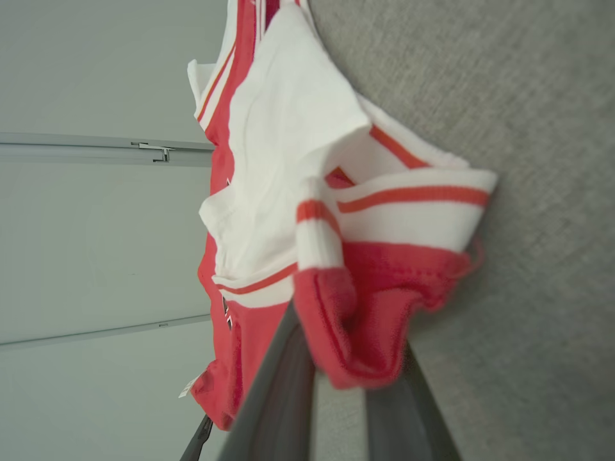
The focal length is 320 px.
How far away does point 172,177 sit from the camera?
31.86 inches

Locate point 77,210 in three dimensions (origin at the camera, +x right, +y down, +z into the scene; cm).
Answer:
(-56.3, -4.9, 79.5)

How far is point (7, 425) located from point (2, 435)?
26mm

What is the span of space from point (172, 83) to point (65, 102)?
19.9cm

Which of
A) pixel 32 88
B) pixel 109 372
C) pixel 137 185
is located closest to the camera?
pixel 32 88

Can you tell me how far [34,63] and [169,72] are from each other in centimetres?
21.6

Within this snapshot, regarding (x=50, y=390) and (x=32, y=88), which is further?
(x=50, y=390)

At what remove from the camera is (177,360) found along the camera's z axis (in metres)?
1.192

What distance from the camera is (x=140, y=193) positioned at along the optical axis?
818mm

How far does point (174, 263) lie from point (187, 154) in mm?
413

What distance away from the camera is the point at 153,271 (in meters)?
1.038

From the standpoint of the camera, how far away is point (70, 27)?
0.522 m

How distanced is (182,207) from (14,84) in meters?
0.421

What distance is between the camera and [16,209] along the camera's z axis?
737 mm

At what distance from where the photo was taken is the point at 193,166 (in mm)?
807

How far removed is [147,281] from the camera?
41.82 inches

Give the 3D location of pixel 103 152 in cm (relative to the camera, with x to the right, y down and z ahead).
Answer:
(-44.8, -17.1, 71.2)

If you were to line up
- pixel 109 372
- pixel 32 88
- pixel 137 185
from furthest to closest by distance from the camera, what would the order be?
pixel 109 372 > pixel 137 185 > pixel 32 88

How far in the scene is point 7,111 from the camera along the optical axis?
0.589 m

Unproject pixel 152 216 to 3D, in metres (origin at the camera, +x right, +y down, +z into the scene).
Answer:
(-0.419, -0.037, 0.880)

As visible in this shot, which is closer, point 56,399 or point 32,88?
point 32,88

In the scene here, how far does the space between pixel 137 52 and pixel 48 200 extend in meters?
0.418
